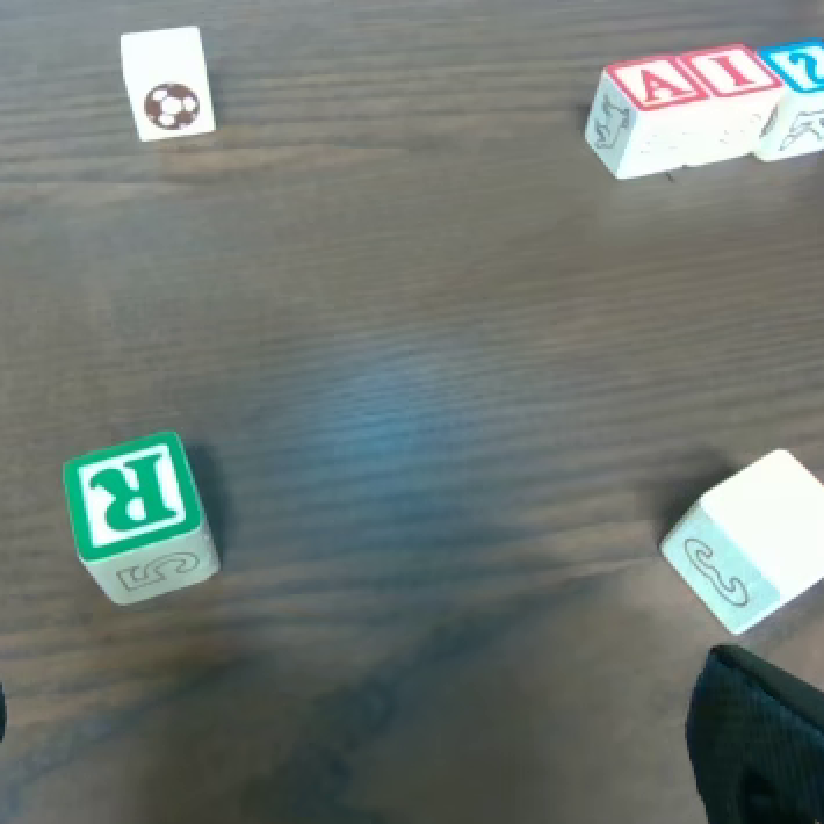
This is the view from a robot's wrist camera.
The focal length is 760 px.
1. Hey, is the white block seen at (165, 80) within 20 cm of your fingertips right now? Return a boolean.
False
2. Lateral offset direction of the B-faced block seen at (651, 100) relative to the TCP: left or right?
Looks like right.
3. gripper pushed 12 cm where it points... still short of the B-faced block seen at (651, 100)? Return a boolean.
True
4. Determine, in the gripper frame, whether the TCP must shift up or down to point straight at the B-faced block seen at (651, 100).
It's up.
